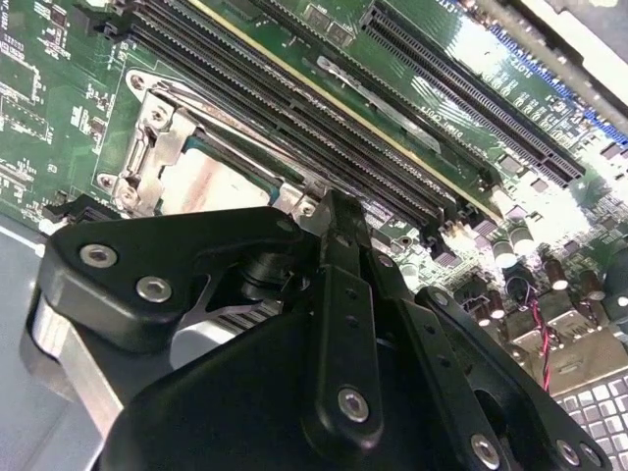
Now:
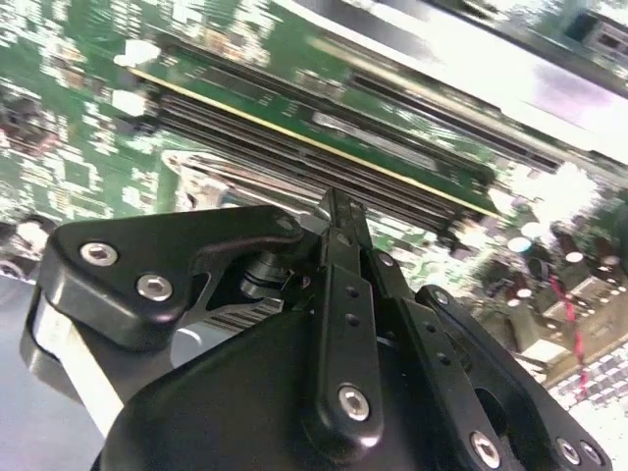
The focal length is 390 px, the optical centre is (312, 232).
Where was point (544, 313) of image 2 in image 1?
[512, 339]
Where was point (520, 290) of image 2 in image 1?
[495, 311]
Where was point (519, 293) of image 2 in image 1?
[493, 314]
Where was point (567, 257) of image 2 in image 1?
[554, 284]
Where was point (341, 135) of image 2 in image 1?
[345, 87]
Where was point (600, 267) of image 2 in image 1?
[580, 301]
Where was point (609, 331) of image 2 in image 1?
[577, 370]
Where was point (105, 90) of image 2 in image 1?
out of view
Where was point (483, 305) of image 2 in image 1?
hidden
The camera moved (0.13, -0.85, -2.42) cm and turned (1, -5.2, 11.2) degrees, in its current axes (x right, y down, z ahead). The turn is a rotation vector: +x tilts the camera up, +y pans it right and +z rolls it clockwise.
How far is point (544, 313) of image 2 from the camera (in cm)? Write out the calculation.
In image 1: (512, 339)
Lens distortion: small
Corrected for the turn = (512, 339) rotated by (-1, 5.2, -11.2) degrees = (579, 305)
Parallax in x = 579 - 544 = 35 px
Pixels from centre = 579 - 312 = 267 px
Depth = (focal length * move right - pixels from centre * move ahead) / parallax = (390 * 0.13 - 267 * (-2.42)) / 35 = (50.7 - (-646.14)) / 35 = 696.84 / 35 = 19.9 cm
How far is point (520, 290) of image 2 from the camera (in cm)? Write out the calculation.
In image 1: (495, 311)
Lens distortion: small
Corrected for the turn = (495, 311) rotated by (-1, 5.2, -11.2) degrees = (554, 280)
Parallax in x = 554 - 520 = 34 px
Pixels from centre = 554 - 312 = 242 px
Depth = (focal length * move right - pixels from centre * move ahead) / parallax = (390 * 0.13 - 242 * (-2.42)) / 34 = (50.7 - (-585.64)) / 34 = 636.34 / 34 = 18.7 cm
